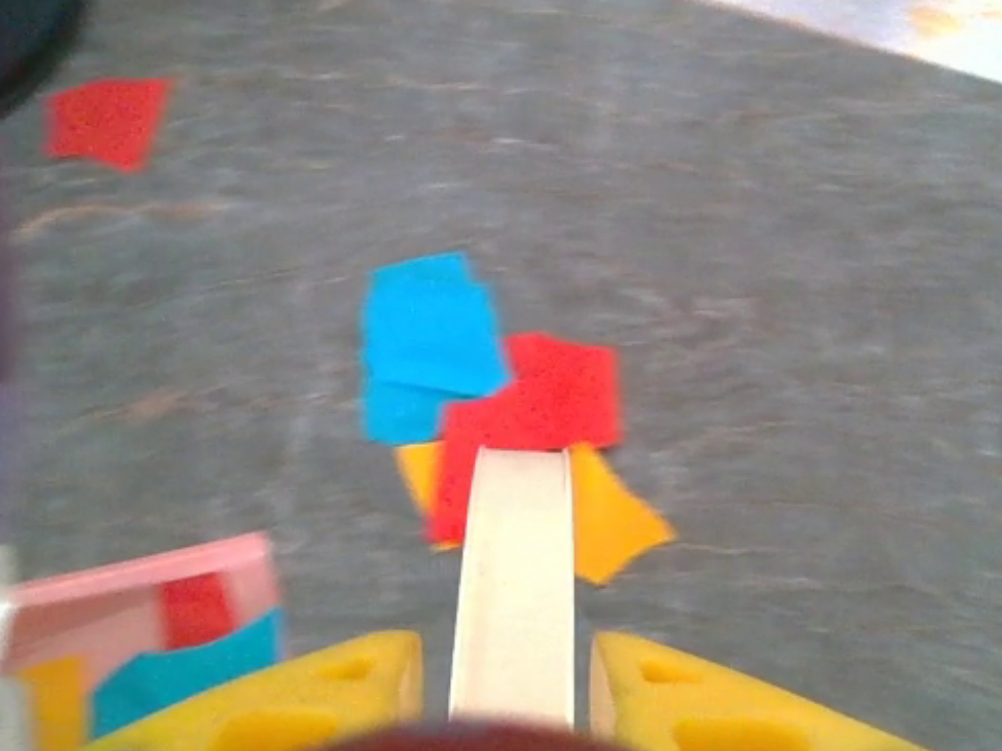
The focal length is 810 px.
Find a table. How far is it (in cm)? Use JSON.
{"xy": [850, 313], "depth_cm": 37.0}
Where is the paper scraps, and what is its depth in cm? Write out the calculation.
Position in the image: (459, 365)
Endpoints: (363, 361), (498, 332)
Size in the image = √((498 − 363)² + (361 − 332)²) = 138 px
Real size ≈ 5.9 cm
Depth = focal length × real size ÷ size in the image = 810 × 5.9 ÷ 138 = 34.6 cm
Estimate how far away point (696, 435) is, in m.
0.33
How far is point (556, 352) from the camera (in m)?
0.35
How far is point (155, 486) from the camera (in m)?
0.30
